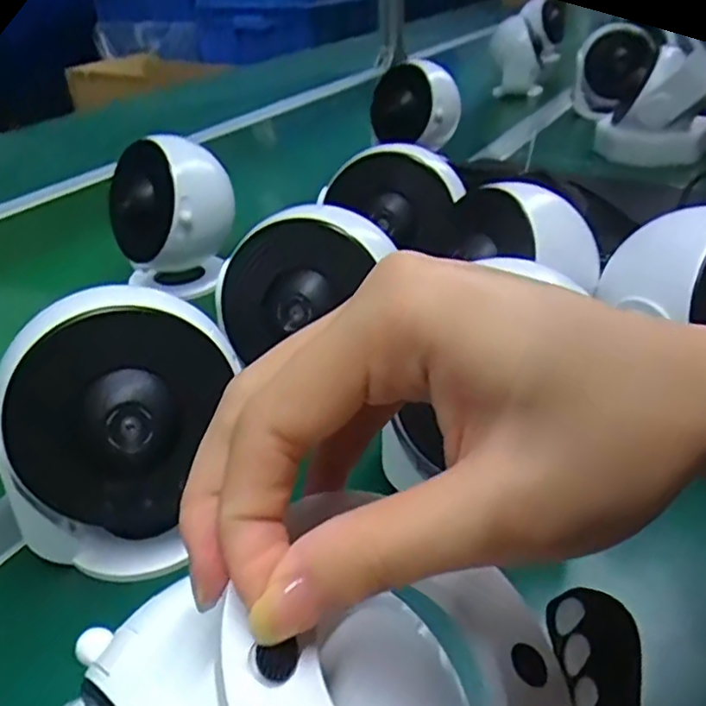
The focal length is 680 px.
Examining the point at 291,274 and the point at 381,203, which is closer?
the point at 291,274

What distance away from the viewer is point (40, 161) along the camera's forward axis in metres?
0.960

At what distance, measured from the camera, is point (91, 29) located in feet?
6.692

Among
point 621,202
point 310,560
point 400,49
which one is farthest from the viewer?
point 400,49

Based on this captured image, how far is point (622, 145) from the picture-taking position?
83.6 cm

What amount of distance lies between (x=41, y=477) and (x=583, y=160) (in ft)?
2.337

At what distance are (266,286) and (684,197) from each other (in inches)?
23.02

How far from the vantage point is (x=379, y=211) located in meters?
0.459

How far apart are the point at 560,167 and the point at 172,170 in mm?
510

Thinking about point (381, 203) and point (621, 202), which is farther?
point (621, 202)

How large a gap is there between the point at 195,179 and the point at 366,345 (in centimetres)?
44.0

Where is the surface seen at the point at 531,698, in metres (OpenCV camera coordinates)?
(0.040, 0.078, 0.154)

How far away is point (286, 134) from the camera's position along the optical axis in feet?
4.452

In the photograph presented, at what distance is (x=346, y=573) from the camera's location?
0.398ft

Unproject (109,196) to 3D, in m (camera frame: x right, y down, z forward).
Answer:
(-0.207, -0.133, 0.577)

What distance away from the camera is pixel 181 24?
198.3 centimetres

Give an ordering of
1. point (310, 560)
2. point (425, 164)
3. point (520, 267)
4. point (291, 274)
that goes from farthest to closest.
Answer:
point (425, 164) → point (291, 274) → point (520, 267) → point (310, 560)

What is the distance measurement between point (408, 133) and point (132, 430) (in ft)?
1.964

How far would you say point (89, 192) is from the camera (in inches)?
22.67

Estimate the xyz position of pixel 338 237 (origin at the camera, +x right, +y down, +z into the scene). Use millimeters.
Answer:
(-7, -60, 355)

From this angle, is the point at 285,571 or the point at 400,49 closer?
the point at 285,571

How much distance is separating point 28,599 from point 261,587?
0.224 m

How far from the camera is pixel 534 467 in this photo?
113 millimetres
